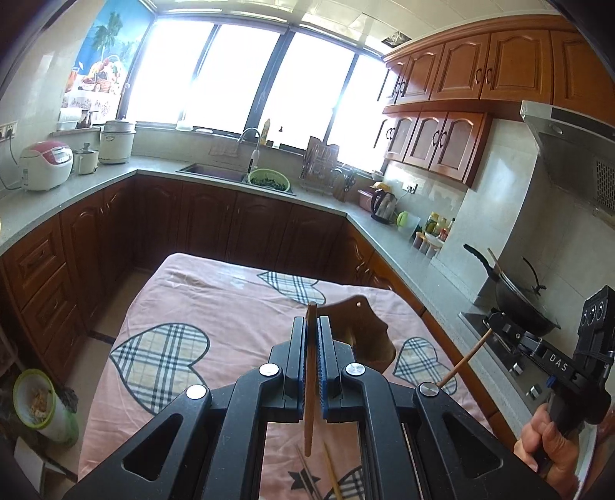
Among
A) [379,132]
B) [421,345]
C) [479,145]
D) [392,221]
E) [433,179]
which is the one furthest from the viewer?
[379,132]

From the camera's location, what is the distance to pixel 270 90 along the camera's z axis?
1.94 metres

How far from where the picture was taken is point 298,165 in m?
2.19

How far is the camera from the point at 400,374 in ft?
1.73

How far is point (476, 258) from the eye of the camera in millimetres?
1045

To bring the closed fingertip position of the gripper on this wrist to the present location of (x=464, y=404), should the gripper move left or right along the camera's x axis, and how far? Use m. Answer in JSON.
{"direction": "right", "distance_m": 0.398}

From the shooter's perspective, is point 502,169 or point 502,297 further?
point 502,169

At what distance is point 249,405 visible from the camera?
62 millimetres

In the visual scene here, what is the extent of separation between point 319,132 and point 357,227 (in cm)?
133.6

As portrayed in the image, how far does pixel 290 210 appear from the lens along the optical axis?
1.63m

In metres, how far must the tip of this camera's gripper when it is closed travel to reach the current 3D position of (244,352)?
0.39

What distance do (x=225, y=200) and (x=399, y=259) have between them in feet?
3.64

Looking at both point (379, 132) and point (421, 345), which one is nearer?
point (421, 345)

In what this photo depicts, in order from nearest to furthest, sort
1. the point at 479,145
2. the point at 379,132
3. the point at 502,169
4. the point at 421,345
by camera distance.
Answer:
the point at 421,345 → the point at 502,169 → the point at 479,145 → the point at 379,132

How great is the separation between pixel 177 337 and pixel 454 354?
74.5cm

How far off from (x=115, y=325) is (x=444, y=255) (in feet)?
6.46

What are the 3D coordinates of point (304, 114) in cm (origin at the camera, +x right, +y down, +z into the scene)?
(-4.6, -145.7, 214.6)

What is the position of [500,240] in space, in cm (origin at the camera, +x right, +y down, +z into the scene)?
(91.0, -9.8, 91.0)

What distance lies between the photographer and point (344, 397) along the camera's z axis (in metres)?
0.07

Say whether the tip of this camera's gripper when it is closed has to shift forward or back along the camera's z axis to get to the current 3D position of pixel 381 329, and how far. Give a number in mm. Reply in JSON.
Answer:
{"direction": "forward", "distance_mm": 289}

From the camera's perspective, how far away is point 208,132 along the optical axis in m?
1.90

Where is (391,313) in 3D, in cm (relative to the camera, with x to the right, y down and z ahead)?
(27.3, 17.0, 77.1)

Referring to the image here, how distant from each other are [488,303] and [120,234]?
2.20m

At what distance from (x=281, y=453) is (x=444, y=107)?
1.86m

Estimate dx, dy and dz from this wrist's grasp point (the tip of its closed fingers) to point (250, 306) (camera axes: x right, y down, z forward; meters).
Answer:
(-0.145, 0.077, 0.472)

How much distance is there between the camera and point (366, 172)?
2366 millimetres

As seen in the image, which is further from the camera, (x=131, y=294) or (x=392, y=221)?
(x=392, y=221)
